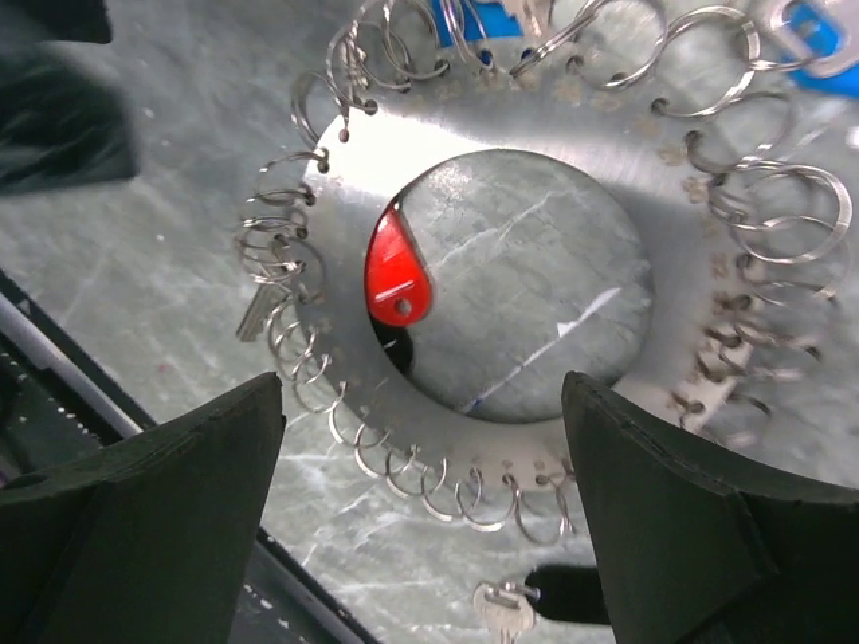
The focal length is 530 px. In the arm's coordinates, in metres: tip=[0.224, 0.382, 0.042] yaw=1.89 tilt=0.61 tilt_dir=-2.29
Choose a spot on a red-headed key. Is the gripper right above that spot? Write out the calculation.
Red-headed key: at (397, 287)
Going straight down, the gripper lands at: (453, 346)
Gap right in the picture ≈ -0.017 m
Gap up in the picture ≈ 0.019 m
Picture right, in the arm's axes = (cos(yaw), sin(yaw)) = (cos(1.89), sin(1.89)) = (-0.314, 0.949)
Picture up, in the arm's axes = (-sin(yaw), cos(yaw)) = (-0.949, -0.314)
Move = gap right * picture right + gap up * picture up = -0.017 * (-0.314, 0.949) + 0.019 * (-0.949, -0.314) = (-0.013, -0.022) m
Target = tip + move = (0.224, 0.382) + (-0.013, -0.022) = (0.211, 0.360) m
Distance to move = sqrt((-0.013)^2 + (-0.022)^2) = 0.026 m
Lined up (within 0.02 m)? 0.026 >= 0.02, so no
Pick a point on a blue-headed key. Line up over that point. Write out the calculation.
Blue-headed key: at (815, 32)
Going straight down, the gripper lands at: (453, 346)
Gap right in the picture ≈ 0.085 m
Gap up in the picture ≈ 0.088 m
Picture right, in the arm's axes = (cos(yaw), sin(yaw)) = (cos(1.89), sin(1.89)) = (-0.314, 0.949)
Picture up, in the arm's axes = (-sin(yaw), cos(yaw)) = (-0.949, -0.314)
Move = gap right * picture right + gap up * picture up = 0.085 * (-0.314, 0.949) + 0.088 * (-0.949, -0.314) = (-0.110, 0.053) m
Target = tip + move = (0.224, 0.382) + (-0.110, 0.053) = (0.114, 0.435) m
Distance to move = sqrt((-0.110)^2 + 0.053^2) = 0.122 m
Lined up to begin with (within 0.02 m)? 0.122 >= 0.02, so no
